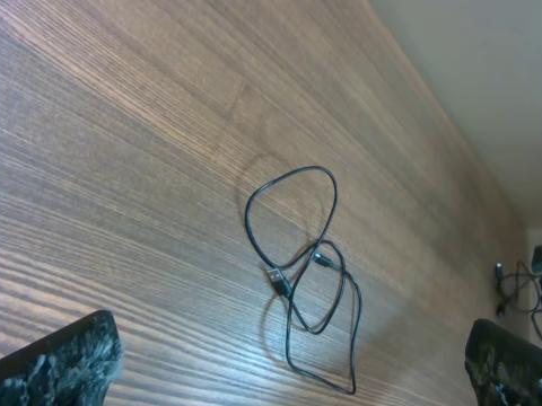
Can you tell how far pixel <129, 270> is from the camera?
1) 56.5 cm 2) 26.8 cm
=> 2
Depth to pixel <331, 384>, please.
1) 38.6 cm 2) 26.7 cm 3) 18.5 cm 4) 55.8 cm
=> 1
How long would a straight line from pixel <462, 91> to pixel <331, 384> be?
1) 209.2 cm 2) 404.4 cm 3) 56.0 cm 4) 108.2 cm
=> 3
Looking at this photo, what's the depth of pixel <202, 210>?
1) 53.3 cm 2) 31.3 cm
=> 2
